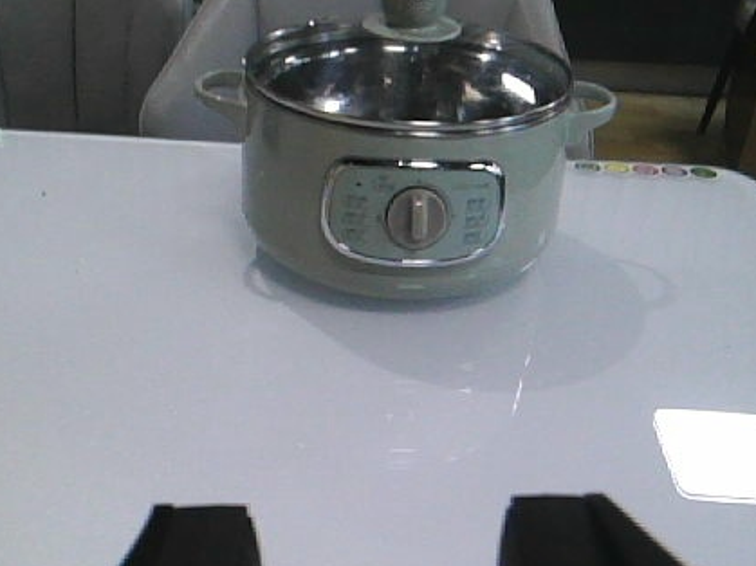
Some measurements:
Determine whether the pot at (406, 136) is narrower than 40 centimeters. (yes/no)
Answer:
yes
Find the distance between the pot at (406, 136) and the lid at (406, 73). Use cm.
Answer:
10.1 centimeters
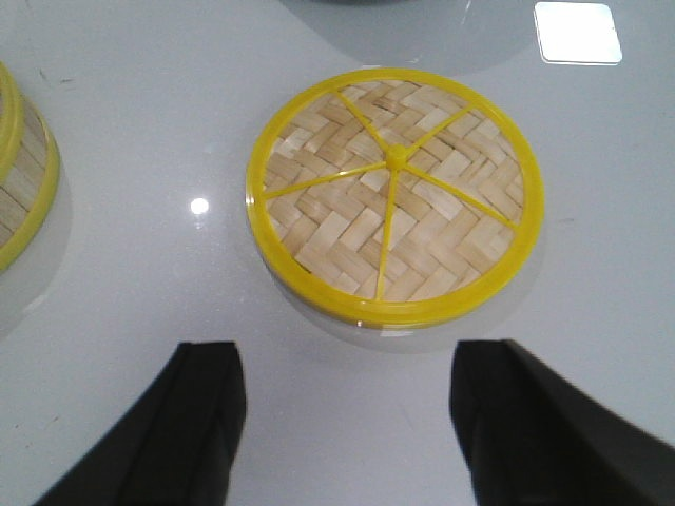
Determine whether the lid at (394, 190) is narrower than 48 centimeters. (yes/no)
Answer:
yes
